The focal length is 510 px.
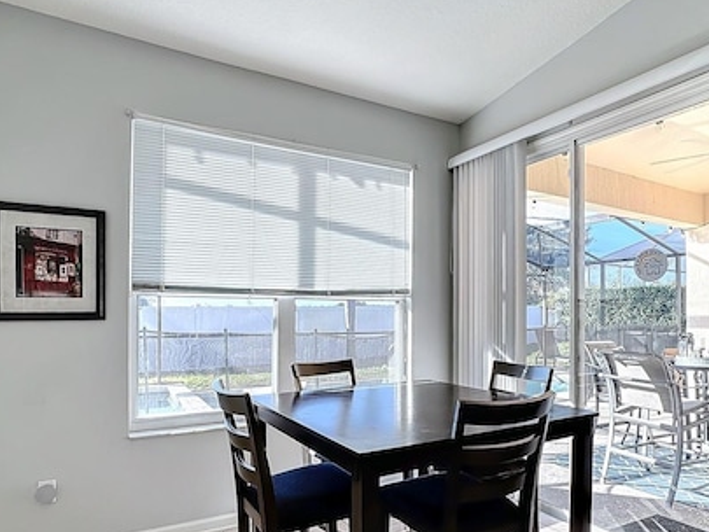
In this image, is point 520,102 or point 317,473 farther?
point 520,102

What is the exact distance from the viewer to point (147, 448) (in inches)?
112

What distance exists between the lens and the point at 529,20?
298 cm

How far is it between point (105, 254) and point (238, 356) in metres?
0.97

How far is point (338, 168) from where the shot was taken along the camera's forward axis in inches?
142

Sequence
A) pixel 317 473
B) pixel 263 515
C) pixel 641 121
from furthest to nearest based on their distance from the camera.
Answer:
pixel 641 121, pixel 317 473, pixel 263 515

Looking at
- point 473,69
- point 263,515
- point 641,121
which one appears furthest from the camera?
point 473,69

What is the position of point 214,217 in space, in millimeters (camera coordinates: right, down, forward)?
(-845, -277, 3156)

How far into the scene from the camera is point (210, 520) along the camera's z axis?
2939 mm

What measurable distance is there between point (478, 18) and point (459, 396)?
6.84ft

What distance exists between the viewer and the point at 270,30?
296cm

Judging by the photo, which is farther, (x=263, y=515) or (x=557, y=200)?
(x=557, y=200)

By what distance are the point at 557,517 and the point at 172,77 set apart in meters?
3.55

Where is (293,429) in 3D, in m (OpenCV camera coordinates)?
(-0.23, 0.62, 1.86)

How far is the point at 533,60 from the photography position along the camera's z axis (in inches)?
132

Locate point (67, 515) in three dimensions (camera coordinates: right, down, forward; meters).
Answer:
(-1.51, 1.32, 2.61)

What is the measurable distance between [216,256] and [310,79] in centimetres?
133

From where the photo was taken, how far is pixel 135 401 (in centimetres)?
289

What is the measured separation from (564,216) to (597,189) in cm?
24

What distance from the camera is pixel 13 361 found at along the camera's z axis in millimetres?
2576

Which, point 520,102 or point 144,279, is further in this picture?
point 520,102

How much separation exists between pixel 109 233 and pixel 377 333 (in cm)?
187

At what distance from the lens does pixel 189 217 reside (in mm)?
3087
